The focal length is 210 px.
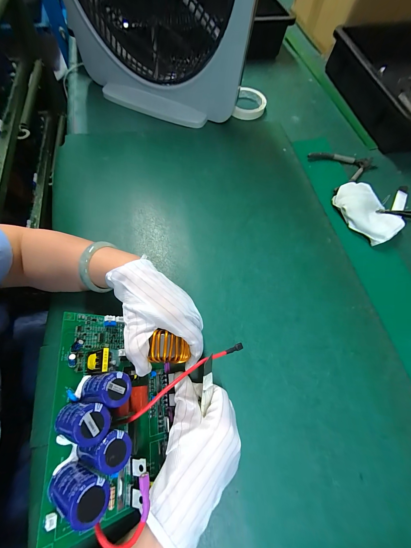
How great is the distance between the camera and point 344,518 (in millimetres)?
243

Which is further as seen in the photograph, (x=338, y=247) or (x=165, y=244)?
(x=338, y=247)

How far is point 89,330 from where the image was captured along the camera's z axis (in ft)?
0.751

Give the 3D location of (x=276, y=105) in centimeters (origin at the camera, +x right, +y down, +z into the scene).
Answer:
(17.1, -41.1, 58.1)

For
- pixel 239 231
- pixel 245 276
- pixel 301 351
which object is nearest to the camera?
pixel 301 351

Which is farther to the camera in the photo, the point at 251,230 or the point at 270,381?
the point at 251,230

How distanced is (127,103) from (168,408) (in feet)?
2.070

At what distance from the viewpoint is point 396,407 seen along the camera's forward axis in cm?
30.2

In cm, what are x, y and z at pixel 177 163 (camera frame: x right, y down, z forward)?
(-6.1, -22.4, 46.1)

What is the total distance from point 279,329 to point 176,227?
0.250 metres

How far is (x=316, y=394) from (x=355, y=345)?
100 mm

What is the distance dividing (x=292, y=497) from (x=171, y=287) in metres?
0.294

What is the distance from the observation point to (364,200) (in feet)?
1.441

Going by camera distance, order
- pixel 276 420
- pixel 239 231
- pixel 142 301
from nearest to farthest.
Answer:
pixel 142 301 < pixel 276 420 < pixel 239 231

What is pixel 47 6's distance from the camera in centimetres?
57.4

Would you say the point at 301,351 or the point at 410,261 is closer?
the point at 301,351

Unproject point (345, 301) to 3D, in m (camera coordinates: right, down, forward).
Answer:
(0.227, 0.048, 0.367)

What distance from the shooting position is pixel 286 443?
10.56 inches

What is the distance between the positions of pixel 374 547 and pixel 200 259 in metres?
0.413

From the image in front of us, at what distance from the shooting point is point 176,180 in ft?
1.442

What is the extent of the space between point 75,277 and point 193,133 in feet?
1.390

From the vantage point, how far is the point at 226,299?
1.137 ft

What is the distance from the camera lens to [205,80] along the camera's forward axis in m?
0.454
